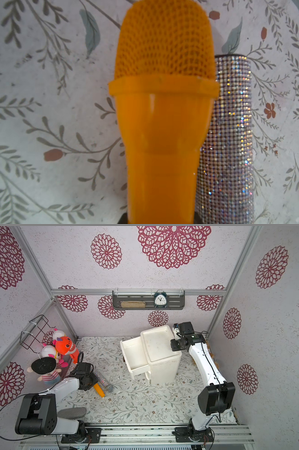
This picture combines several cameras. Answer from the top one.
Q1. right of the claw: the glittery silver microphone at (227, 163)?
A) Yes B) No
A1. A

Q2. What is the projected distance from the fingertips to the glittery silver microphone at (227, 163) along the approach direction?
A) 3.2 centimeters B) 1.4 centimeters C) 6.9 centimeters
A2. B

